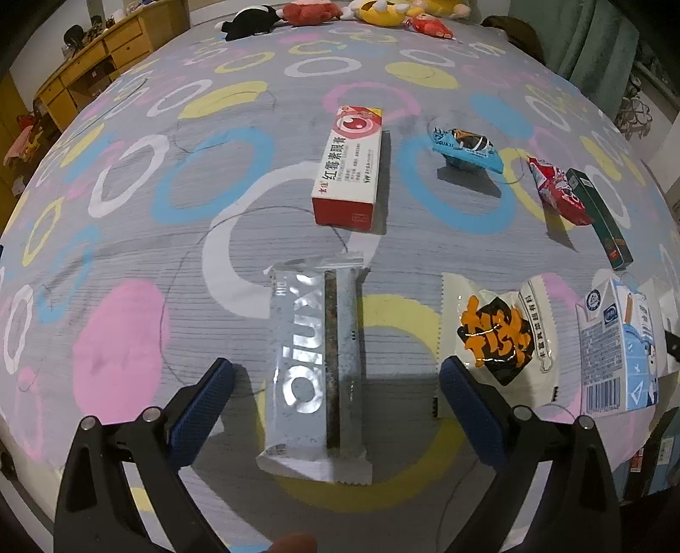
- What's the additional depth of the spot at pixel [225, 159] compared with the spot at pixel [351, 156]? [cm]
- 3.9 cm
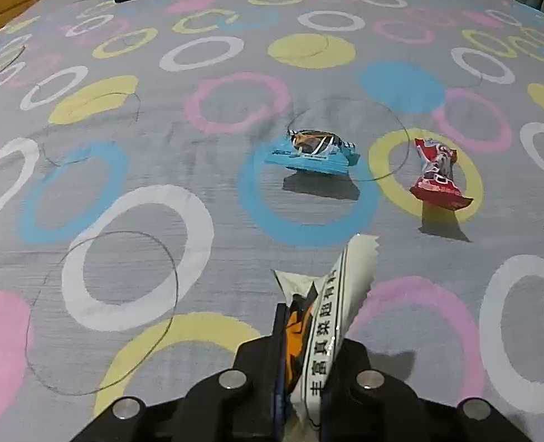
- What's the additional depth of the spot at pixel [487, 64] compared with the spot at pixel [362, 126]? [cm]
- 10.5 cm
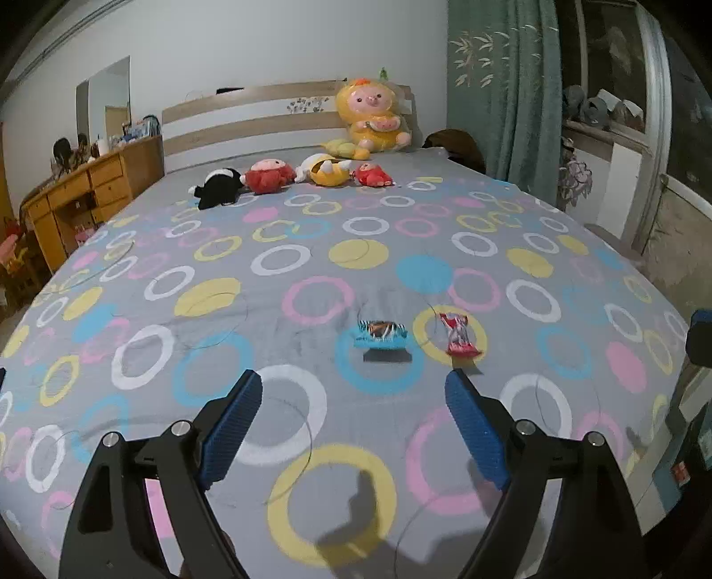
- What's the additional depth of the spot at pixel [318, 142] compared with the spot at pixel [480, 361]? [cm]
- 131.5 cm
